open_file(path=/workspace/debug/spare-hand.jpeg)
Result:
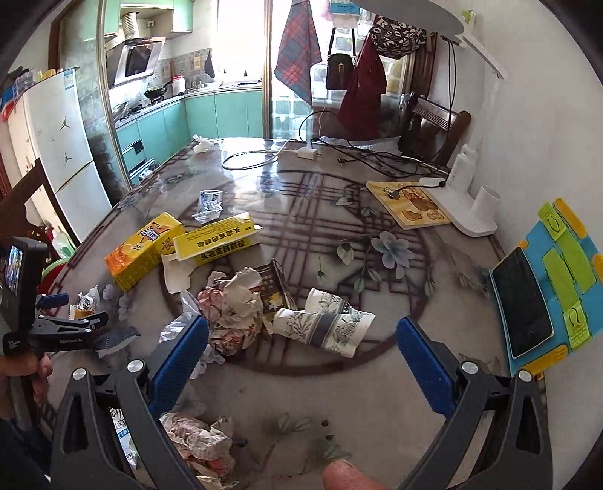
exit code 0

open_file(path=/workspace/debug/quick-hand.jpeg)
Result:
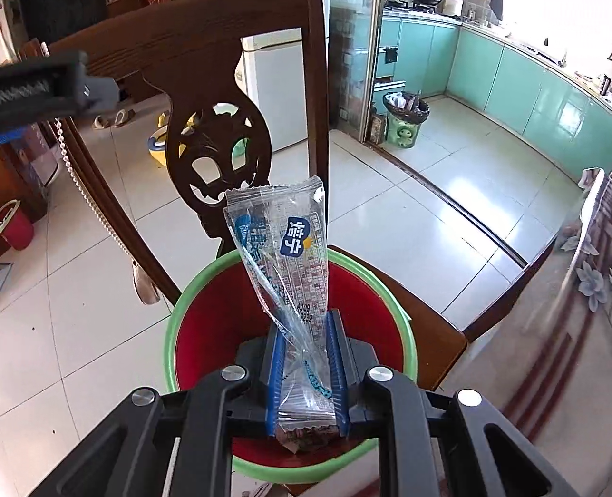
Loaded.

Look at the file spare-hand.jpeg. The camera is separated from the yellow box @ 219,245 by 27.0 cm.
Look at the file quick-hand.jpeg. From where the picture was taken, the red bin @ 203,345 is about 31.6 cm away.
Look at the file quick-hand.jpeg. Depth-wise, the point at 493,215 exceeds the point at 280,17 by 98.2 cm.
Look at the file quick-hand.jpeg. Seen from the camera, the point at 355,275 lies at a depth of 31.5 cm.
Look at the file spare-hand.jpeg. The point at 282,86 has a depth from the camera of 91.4 cm.
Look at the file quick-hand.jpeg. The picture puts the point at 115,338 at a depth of 90.8 cm.
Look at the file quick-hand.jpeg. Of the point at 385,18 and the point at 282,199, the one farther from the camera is the point at 385,18.
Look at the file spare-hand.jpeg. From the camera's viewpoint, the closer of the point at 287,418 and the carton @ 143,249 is the point at 287,418.
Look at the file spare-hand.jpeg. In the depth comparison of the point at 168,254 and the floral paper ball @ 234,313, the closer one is the floral paper ball @ 234,313.
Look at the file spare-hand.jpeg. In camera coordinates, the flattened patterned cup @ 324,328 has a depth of 20.0 cm.
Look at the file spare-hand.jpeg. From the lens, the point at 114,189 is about 147.2 cm away.
